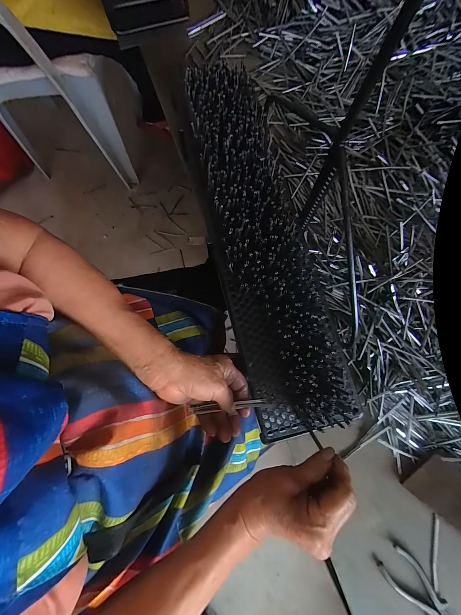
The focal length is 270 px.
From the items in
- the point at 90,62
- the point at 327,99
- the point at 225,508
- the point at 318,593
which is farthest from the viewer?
the point at 318,593

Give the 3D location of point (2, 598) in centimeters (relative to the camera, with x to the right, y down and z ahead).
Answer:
(-12.7, 16.2, 14.9)

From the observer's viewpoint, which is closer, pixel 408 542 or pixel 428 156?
pixel 408 542

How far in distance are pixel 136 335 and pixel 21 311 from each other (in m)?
0.107

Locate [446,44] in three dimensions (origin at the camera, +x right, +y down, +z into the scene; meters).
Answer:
(0.436, -0.531, 0.541)

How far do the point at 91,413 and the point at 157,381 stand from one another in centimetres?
7.1

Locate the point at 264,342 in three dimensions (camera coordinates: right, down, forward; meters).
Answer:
(0.050, 0.052, 0.395)

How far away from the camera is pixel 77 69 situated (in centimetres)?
66.1

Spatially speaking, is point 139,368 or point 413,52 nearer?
point 139,368

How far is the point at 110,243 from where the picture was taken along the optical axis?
3.390 ft

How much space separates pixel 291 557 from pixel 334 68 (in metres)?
1.311

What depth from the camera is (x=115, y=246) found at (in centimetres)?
103.3

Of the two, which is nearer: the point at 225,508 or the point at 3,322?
the point at 3,322

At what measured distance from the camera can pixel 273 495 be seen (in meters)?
0.253

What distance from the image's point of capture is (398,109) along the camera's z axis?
0.541m

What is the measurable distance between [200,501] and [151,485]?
0.388ft

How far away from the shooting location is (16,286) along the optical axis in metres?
0.231

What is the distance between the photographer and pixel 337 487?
0.806 feet

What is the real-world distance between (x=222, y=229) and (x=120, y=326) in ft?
0.663

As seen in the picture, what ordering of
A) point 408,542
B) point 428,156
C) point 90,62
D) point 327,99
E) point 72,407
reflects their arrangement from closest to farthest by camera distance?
point 72,407 < point 408,542 < point 428,156 < point 327,99 < point 90,62

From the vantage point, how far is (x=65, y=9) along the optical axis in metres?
0.611

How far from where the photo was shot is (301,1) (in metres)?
0.557

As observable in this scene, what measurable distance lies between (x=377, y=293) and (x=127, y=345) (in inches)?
15.74
